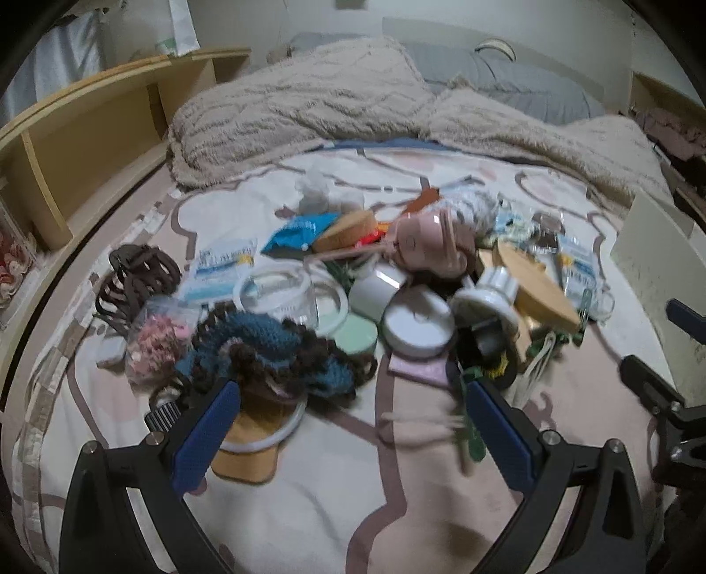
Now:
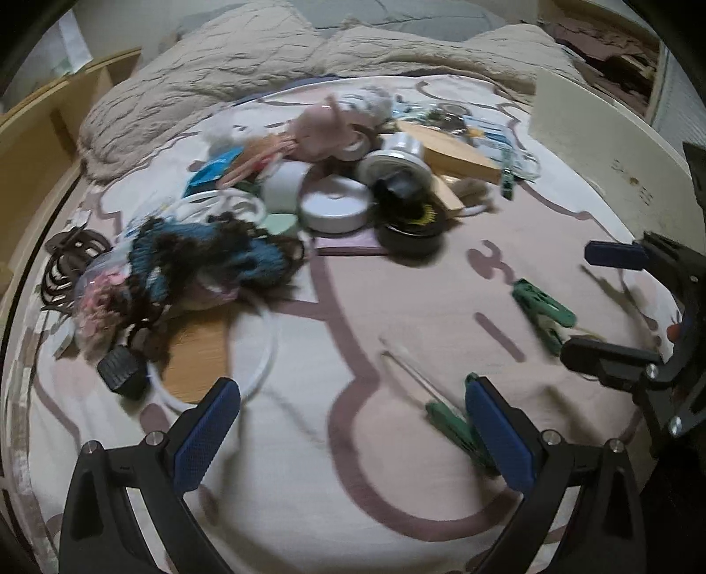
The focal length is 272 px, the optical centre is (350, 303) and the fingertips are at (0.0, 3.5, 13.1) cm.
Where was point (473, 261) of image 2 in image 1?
[526, 413]
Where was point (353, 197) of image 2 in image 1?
[437, 324]
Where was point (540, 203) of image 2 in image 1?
[603, 352]
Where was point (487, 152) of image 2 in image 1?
[572, 288]
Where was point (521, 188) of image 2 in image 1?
[591, 332]
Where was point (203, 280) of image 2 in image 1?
[270, 384]
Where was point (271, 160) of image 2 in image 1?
[368, 261]
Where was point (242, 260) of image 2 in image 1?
[313, 380]
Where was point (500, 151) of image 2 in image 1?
[583, 287]
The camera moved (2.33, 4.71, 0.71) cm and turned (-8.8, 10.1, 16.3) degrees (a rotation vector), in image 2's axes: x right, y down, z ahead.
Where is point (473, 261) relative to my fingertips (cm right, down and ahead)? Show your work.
Same point in image 1: (526, 413)
Lens distortion: too large to triangulate
Depth ≈ 16.4 cm
Right of the camera ≈ 8.1 cm
Down from the camera ≈ -2.8 cm
From the fingertips = (right, down, depth) − fingertips = (8.1, -2.8, 16.4) − (0.0, 3.5, 13.1) = (8.1, -6.3, 3.3) cm
Would the fingertips close on that exact spot? no
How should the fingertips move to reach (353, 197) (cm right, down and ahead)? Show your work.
Same point in image 1: (437, 324)
Lens distortion: too large to triangulate
Depth ≈ 17.9 cm
Right of the camera ≈ 0.2 cm
Down from the camera ≈ -7.4 cm
From the fingertips = (right, down, depth) − fingertips = (0.2, -7.4, 17.9) − (0.0, 3.5, 13.1) = (0.2, -10.9, 4.8) cm
Would the fingertips close on that exact spot? no
